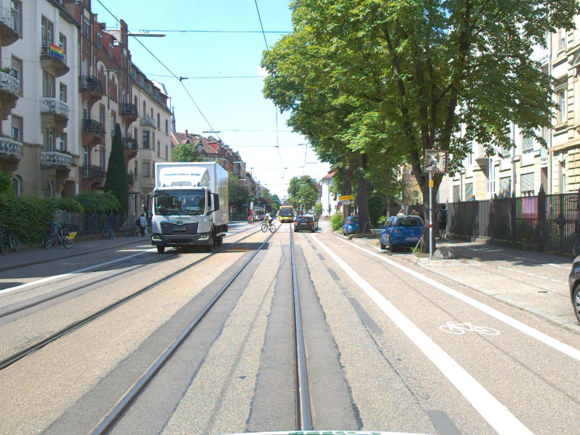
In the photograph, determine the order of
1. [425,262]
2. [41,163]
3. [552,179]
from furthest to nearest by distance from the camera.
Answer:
1. [41,163]
2. [552,179]
3. [425,262]

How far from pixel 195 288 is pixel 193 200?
13.5 m

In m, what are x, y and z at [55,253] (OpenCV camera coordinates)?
(-9.18, 1.33, 23.17)

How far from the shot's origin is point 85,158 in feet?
164

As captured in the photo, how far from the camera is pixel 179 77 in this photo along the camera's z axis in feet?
61.0

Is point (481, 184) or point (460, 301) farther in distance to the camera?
point (481, 184)

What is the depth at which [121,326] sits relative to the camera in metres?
7.92

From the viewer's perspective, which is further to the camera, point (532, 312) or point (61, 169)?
point (61, 169)

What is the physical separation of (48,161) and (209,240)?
69.2ft

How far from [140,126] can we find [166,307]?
2376 inches

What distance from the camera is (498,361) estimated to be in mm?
6096

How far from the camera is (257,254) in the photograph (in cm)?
2165

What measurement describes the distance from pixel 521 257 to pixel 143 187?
180 ft

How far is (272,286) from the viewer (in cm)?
1220

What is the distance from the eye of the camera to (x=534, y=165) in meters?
35.4

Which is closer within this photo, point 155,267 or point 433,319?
point 433,319

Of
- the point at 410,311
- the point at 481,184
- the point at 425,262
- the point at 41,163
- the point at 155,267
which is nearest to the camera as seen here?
the point at 410,311

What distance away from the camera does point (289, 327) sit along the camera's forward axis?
7.74 m

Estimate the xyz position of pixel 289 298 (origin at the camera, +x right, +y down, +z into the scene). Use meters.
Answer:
(-0.02, 1.37, 10.34)

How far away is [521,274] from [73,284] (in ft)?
34.0

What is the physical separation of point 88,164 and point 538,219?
39453mm

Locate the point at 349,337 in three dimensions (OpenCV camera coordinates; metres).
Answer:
(0.72, 1.39, 7.12)

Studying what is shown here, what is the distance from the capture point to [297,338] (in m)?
7.15
